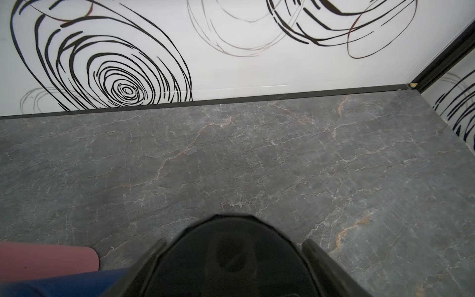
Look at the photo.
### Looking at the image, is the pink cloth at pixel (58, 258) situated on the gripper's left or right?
left

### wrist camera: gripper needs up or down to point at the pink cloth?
down

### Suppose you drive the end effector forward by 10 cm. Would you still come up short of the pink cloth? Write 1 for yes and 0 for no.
0

